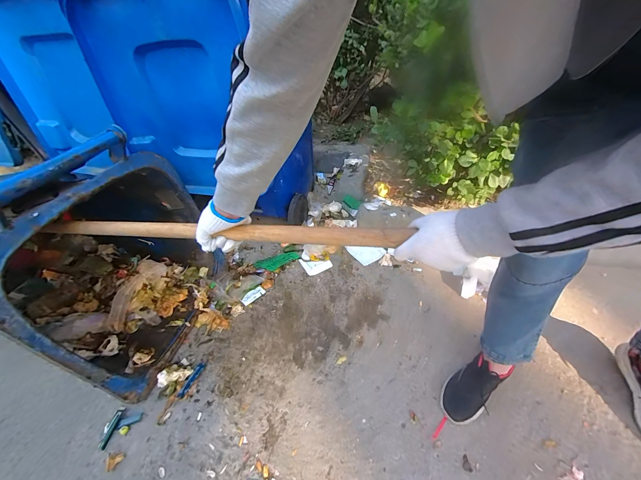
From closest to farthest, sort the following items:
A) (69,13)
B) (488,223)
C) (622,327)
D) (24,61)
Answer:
(488,223) → (69,13) → (622,327) → (24,61)

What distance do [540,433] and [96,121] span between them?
1.949 m

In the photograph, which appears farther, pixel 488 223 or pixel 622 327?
pixel 622 327

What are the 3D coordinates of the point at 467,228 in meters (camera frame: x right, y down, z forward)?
(0.190, -0.015, 0.348)

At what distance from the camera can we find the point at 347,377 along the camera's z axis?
0.830 m

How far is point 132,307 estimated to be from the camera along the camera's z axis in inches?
39.53

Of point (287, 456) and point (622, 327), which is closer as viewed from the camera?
point (287, 456)

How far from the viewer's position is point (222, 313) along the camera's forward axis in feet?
3.344

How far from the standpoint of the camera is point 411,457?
0.668 metres

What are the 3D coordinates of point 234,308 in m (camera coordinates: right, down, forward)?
(-0.331, 0.264, 1.038)

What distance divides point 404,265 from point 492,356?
496mm

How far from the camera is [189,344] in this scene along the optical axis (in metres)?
0.959

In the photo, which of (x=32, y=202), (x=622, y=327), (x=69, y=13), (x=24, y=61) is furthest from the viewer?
(x=24, y=61)

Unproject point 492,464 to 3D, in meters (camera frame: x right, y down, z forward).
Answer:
(0.410, 0.534, 0.641)

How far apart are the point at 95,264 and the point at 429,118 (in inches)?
55.49

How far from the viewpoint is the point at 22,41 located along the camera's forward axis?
0.984 m

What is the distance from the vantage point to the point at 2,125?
1243 mm

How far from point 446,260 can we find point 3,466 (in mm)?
1250

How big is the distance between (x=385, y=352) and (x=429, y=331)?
0.577ft

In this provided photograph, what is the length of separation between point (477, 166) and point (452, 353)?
641 millimetres

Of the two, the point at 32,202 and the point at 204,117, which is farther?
the point at 204,117

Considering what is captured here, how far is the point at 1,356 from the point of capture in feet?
3.326

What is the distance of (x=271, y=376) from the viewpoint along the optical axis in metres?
0.856
